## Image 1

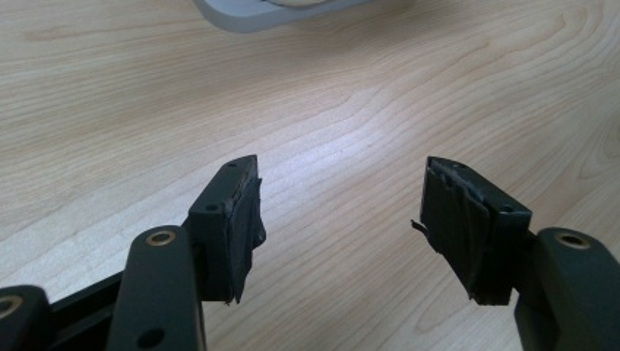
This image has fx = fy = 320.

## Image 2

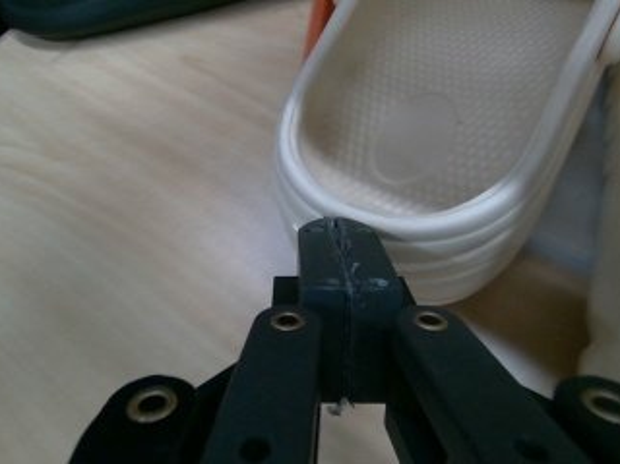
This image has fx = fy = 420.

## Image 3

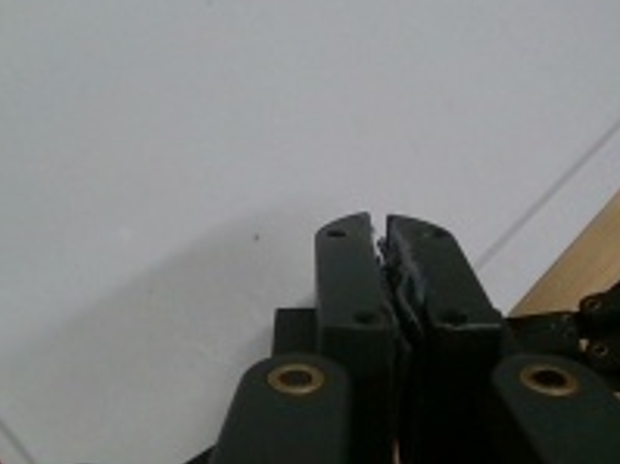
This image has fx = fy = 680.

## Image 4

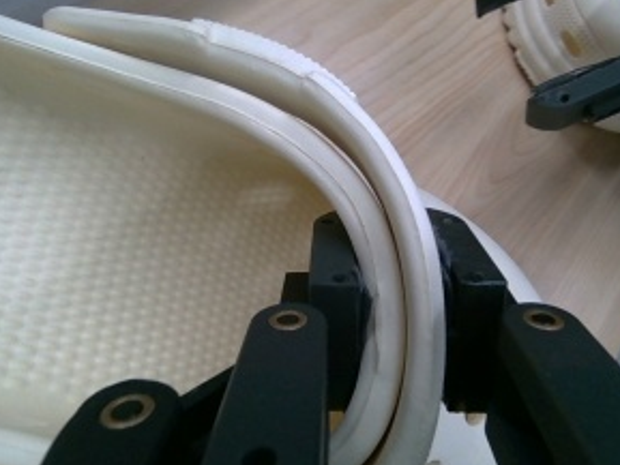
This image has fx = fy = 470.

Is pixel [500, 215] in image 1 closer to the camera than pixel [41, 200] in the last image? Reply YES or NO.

YES

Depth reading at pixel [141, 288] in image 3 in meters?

~0.107 m

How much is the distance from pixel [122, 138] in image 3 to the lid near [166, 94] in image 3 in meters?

~0.013 m

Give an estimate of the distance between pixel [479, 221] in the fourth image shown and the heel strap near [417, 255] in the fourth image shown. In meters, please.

~0.188 m

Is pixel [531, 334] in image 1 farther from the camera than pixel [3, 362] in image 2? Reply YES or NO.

NO

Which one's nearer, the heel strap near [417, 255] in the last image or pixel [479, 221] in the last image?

The heel strap near [417, 255] in the last image

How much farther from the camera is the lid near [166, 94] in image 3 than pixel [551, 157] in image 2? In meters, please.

0.029 m

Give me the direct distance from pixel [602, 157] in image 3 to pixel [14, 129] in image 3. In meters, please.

~0.120 m

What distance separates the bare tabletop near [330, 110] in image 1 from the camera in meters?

~0.194 m

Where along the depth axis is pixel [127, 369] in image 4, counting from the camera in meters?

~0.137 m

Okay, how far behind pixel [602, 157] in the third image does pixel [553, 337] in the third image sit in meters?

~0.092 m

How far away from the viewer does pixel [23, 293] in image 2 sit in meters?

~0.189 m

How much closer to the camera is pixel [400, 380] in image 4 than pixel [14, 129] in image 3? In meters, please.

0.032 m

